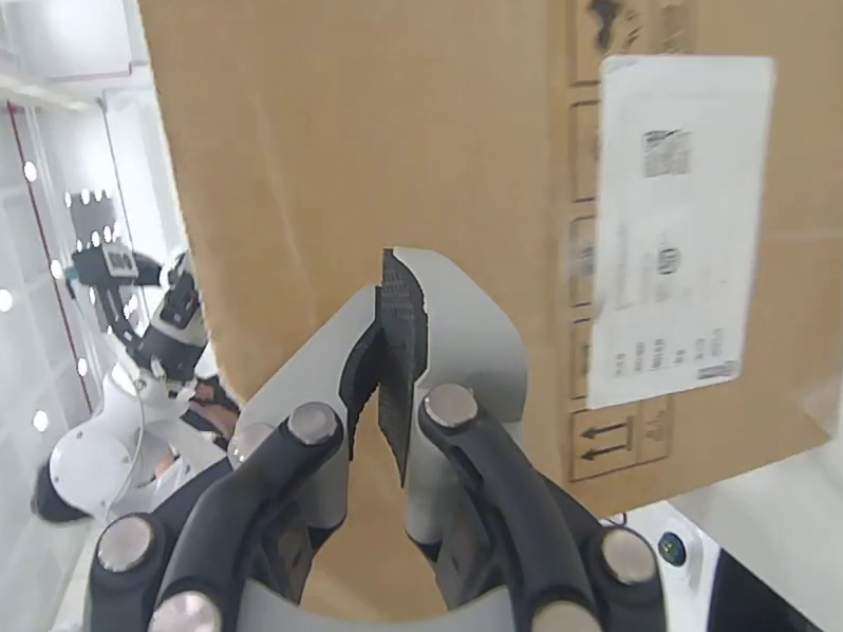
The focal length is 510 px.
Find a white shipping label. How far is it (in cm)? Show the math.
Position in the image: (681, 226)
Opposite edges: (675, 392), (688, 54)
Apparent size = √((688 − 675)² + (392 − 54)²) = 338 px
Actual size ≈ 13.0 cm
Distance = focal length × actual size / apparent size = 510 × 13.0 / 338 = 19.6 cm
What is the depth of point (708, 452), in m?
0.220
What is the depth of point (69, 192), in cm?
665.0
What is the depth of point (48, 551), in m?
5.595
